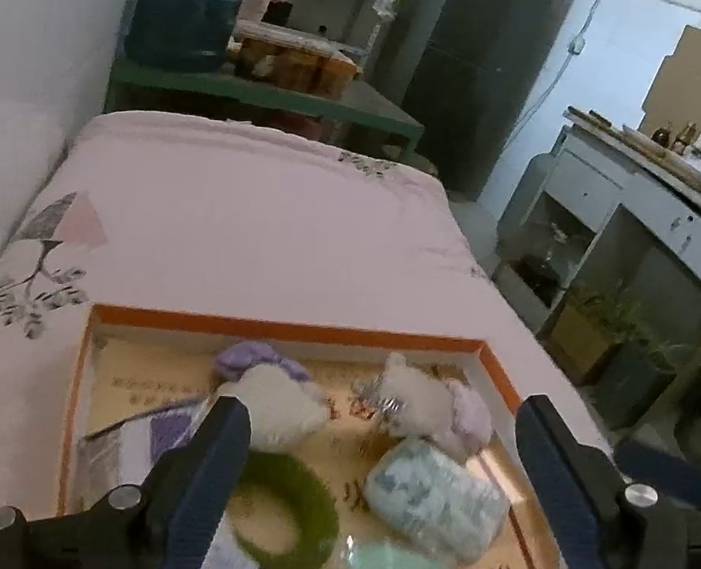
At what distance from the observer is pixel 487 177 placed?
2.553m

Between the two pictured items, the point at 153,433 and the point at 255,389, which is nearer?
the point at 153,433

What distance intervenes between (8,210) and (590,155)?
1.549 metres

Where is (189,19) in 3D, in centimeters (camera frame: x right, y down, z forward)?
(-38.8, -61.2, 90.5)

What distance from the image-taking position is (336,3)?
2.039 m

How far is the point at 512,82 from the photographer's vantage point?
7.202 feet

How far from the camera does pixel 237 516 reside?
0.693 ft

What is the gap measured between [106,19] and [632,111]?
6.643 feet

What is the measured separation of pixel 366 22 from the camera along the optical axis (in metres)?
2.051

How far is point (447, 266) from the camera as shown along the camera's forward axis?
54.4 cm

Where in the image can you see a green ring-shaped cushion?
[290,523]

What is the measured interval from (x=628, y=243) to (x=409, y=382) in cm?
141.7

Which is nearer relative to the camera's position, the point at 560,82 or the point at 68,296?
the point at 68,296

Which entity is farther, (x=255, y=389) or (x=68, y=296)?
(x=68, y=296)

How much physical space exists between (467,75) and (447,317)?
6.630 ft

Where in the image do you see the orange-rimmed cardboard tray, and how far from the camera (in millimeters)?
(286, 333), 308 millimeters

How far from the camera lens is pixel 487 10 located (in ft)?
6.166

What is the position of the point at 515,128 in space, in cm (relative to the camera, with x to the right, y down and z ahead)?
(91.3, -87.9, 236.6)

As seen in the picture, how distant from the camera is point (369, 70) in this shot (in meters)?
2.262
